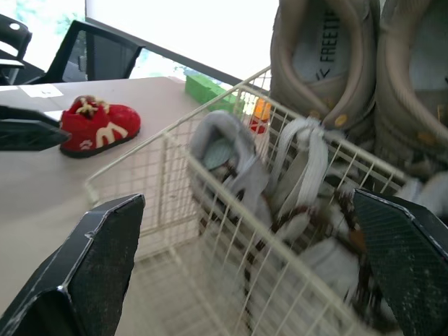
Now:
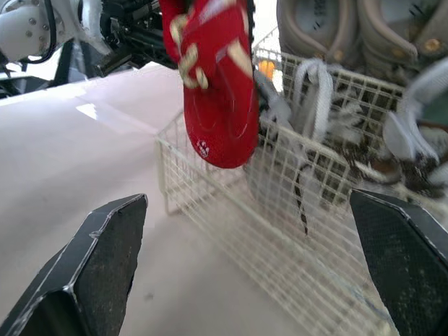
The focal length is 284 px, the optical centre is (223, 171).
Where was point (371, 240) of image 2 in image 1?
on the gripper
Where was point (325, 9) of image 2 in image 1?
[334, 55]
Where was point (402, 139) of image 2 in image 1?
hidden
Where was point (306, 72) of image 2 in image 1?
[295, 135]
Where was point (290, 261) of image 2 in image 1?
out of view
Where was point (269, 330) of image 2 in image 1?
out of view
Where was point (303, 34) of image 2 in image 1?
[300, 82]
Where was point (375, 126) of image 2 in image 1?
hidden
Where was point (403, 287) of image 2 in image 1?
on the gripper
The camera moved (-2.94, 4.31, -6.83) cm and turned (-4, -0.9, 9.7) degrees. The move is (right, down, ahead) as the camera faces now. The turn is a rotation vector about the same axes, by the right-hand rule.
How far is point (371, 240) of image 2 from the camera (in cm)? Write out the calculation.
In image 1: it moves with the camera, so can't triangulate
Estimated depth ≈ 8.7 cm
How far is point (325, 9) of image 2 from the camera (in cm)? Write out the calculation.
In image 1: (334, 55)
Lens distortion: small
Without the rotation = (334, 55) rotated by (4, 0.9, -9.7) degrees = (319, 12)
Shift in x = 319 - 325 = -6 px, too small to triangulate
Estimated depth ≈ 24.9 cm
